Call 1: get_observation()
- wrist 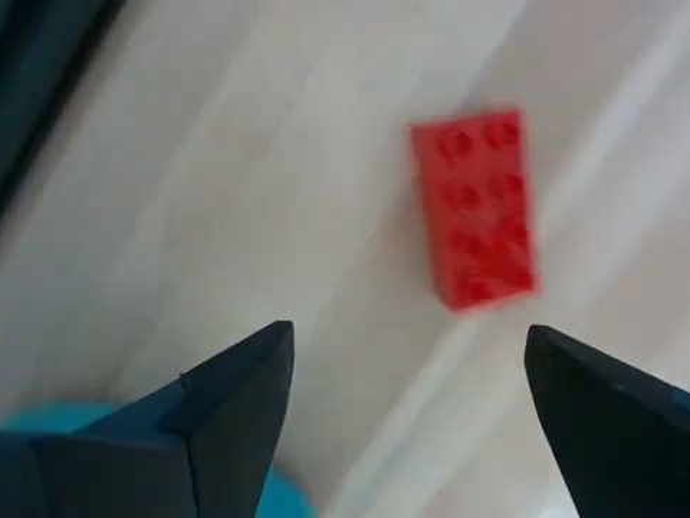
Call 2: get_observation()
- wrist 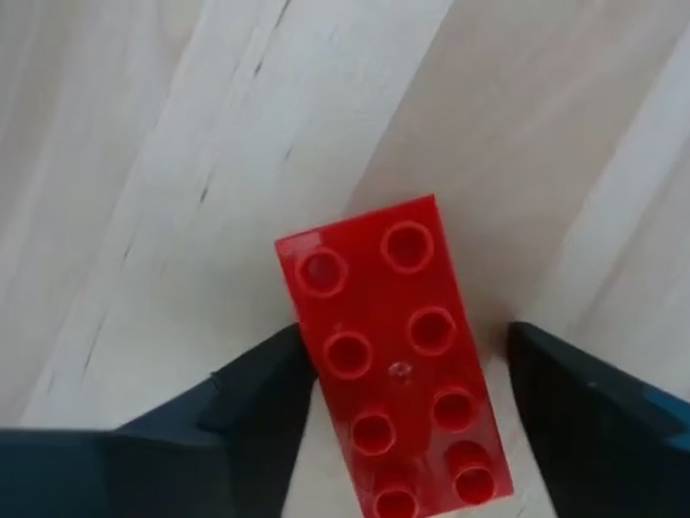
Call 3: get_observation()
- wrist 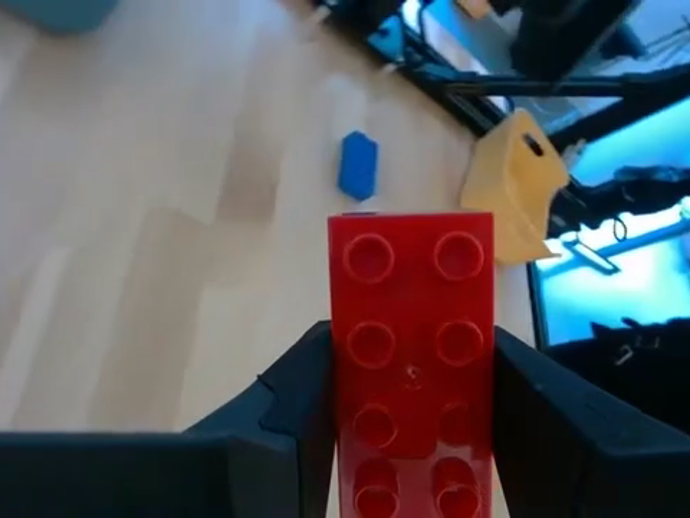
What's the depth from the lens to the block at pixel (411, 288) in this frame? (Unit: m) 0.089 m
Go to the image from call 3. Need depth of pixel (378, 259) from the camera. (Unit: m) 0.089 m
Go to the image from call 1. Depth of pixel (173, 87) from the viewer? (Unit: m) 0.144 m
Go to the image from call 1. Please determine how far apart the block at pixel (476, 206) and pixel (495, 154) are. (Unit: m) 0.017 m
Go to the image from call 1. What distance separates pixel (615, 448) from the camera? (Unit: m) 0.070 m
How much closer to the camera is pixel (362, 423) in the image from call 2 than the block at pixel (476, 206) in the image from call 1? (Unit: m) 0.062 m
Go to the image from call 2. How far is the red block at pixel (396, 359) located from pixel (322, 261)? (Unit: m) 0.023 m
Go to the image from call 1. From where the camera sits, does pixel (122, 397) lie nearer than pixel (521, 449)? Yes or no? yes
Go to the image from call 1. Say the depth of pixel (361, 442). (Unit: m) 0.182 m
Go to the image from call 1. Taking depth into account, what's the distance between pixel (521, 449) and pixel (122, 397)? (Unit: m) 0.160 m
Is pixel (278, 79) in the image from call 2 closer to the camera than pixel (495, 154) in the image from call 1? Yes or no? yes
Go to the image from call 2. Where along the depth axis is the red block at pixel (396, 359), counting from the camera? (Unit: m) 0.085 m
